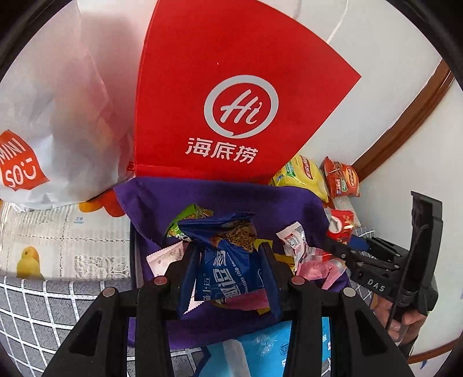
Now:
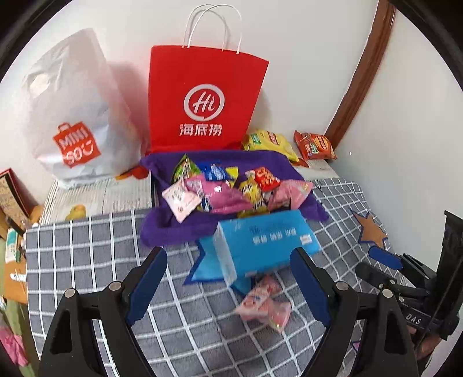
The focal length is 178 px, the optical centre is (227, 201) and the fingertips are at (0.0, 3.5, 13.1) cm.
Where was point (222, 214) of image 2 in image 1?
[240, 311]
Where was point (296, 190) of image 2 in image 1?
[335, 269]
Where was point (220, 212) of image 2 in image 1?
[238, 307]
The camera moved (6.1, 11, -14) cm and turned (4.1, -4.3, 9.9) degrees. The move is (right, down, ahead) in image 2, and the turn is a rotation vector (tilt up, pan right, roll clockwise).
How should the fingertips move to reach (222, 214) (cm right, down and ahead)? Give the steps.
Same point in image 1: (240, 311)
Lens distortion: too large to triangulate
Depth ≈ 32.5 cm
Right of the camera = (x - centre x) * depth / focal length = (222 - 227) * 32.5 / 178 = -0.9 cm
Down from the camera = (y - centre y) * depth / focal length = (214 - 201) * 32.5 / 178 = 2.4 cm
From the fingertips = (right, down, depth) - fingertips = (-0.9, 2.4, 32.5) - (0.0, 3.5, 13.1) = (-0.9, -1.1, 19.4) cm
Between the fingers? no
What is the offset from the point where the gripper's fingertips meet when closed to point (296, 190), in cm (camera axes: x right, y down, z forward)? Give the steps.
Same point in image 1: (335, 269)
Lens distortion: too large to triangulate
Depth ≈ 34.1 cm
Right of the camera ≈ 13.8 cm
Down from the camera ≈ -2.1 cm
From the fingertips = (right, down, depth) - fingertips = (13.8, -2.1, 34.1) - (0.0, 3.5, 13.1) = (13.8, -5.6, 21.0) cm
Between the fingers? no
